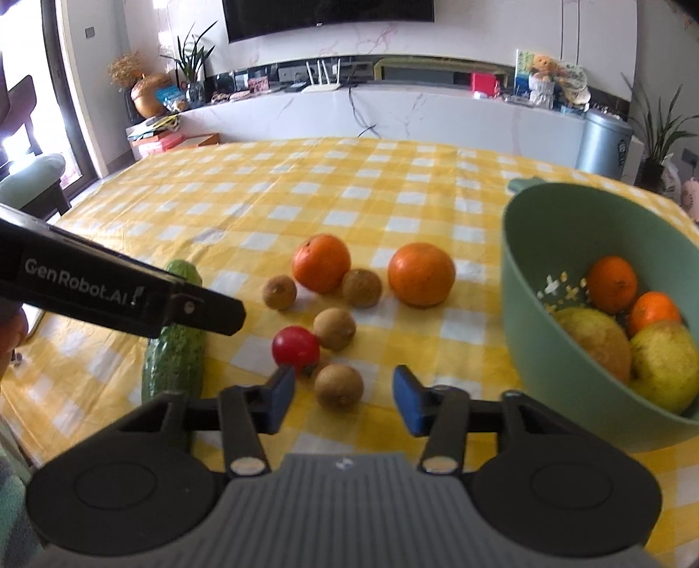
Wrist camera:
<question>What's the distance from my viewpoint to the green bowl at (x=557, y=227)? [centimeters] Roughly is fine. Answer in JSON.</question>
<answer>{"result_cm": 20}</answer>
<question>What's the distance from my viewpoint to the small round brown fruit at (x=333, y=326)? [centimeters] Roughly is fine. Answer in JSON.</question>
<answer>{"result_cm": 20}</answer>
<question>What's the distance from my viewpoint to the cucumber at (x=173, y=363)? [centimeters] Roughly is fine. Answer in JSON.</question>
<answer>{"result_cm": 17}</answer>
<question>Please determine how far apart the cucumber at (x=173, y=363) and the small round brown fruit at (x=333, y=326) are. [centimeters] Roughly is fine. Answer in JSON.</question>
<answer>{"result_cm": 10}</answer>
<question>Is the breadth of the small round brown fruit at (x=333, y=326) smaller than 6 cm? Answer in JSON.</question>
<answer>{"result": true}</answer>
